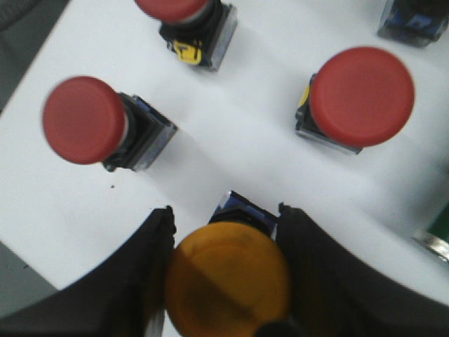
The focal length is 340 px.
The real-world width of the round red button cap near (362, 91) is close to 4cm.
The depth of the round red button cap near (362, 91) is 13cm.
